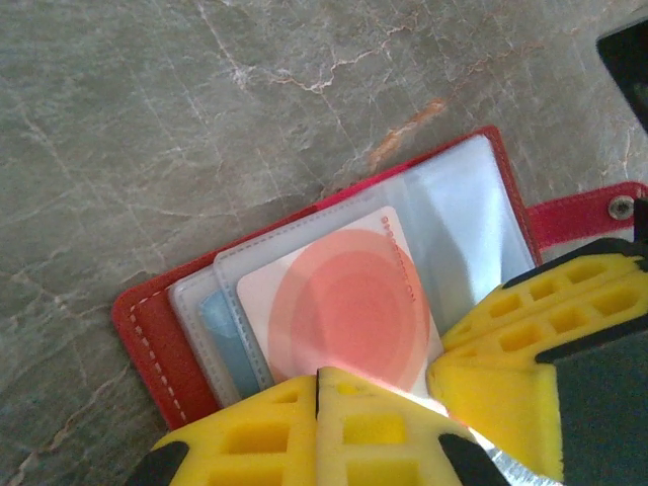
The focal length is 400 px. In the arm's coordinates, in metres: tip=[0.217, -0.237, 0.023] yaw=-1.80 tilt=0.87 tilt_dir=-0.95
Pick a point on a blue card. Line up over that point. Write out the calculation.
Blue card: pixel (218, 323)
Where the gripper would land: (290, 382)
Gap right in the image ≈ -0.023 m
Gap up in the image ≈ 0.016 m
Image right, in the arm's axes = (cos(yaw), sin(yaw)) = (cos(-1.80), sin(-1.80)) = (-0.227, -0.974)
Image up, in the arm's axes = (-sin(yaw), cos(yaw)) = (0.974, -0.227)
Move = gap right · image right + gap up · image up = -0.023 · (-0.227, -0.974) + 0.016 · (0.974, -0.227) = (0.021, 0.019) m
Target = tip + move = (0.217, -0.237) + (0.021, 0.019) = (0.238, -0.218) m
Length of the move = √(0.021² + 0.019²) = 0.028 m
Already lined up (within 0.02 m)? 0.028 ≥ 0.02, so no
